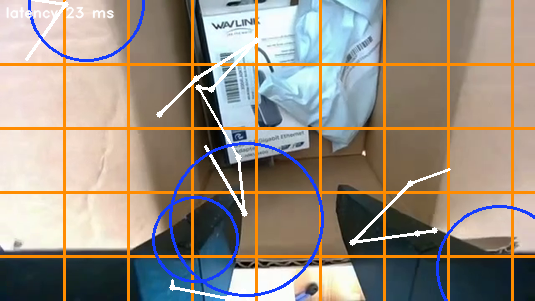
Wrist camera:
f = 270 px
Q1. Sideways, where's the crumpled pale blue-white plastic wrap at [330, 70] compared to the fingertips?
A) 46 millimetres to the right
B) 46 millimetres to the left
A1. A

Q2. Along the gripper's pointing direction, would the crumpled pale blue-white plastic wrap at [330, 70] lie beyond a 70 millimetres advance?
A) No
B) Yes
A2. B

